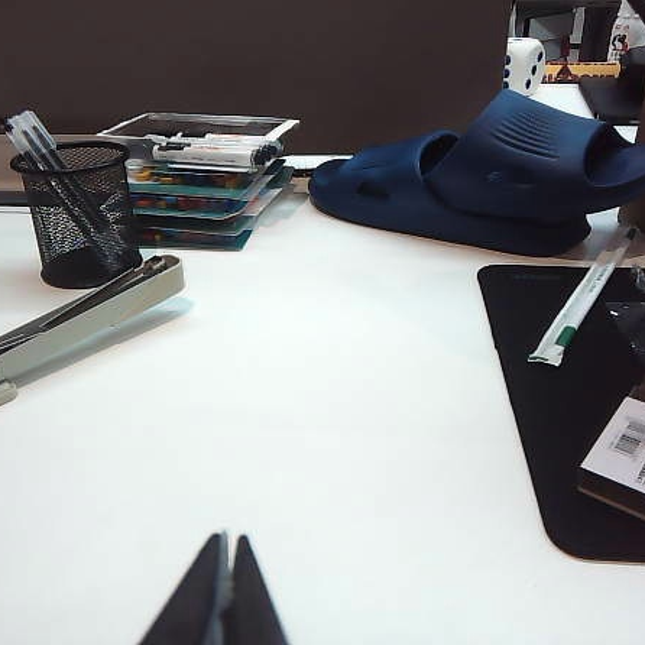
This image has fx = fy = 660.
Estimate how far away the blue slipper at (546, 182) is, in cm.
55.1
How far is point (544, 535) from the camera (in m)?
0.294
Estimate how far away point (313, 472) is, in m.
0.335
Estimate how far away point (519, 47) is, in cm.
106.0
